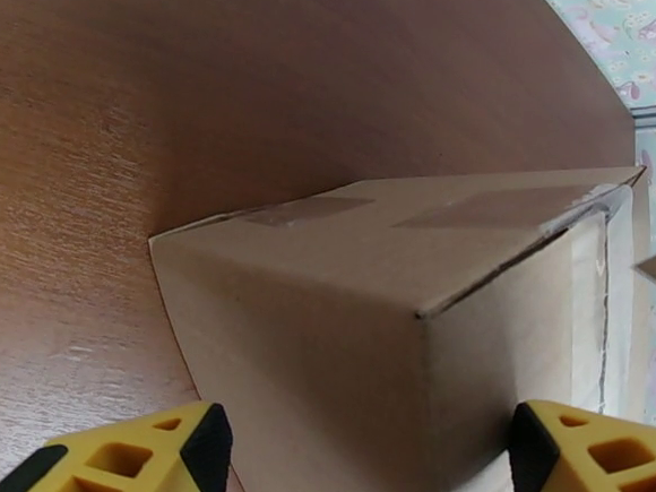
Operator: The box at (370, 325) relative to the end effector axis, up/down, as seen from the wrist camera in cm?
Robot: up 2.2 centimeters
Operator: Estimate how far the box sits to the left or right of the gripper tips. Give it in cm.
Robot: left 0.3 centimeters
